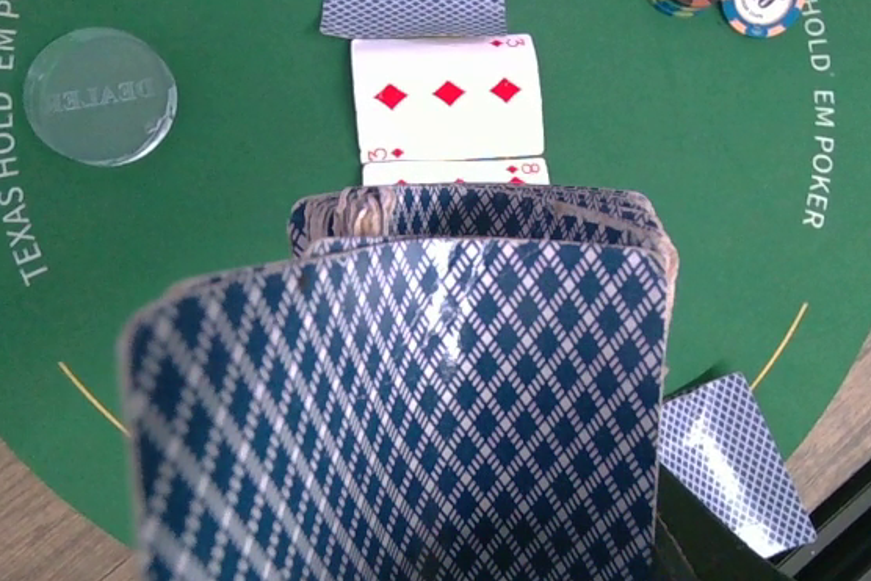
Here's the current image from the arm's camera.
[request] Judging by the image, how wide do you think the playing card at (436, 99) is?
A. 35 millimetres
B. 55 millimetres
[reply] B.
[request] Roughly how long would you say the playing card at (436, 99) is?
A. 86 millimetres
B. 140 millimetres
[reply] A.
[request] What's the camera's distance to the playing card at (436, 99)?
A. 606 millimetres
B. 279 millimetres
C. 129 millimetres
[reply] B.
